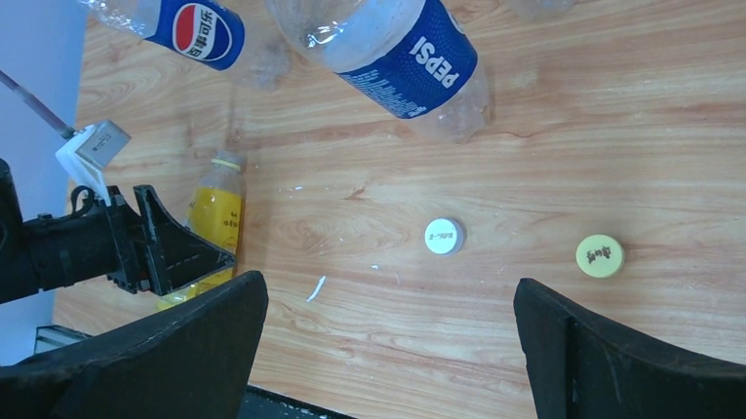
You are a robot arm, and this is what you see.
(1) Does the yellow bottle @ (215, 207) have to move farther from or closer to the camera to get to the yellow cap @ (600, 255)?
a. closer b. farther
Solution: a
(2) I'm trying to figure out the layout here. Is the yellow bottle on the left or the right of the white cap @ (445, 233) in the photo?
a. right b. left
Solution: b
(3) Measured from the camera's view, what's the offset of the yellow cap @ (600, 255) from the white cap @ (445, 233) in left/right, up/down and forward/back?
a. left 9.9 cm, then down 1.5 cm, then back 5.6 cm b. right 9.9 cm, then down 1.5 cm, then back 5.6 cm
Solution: b
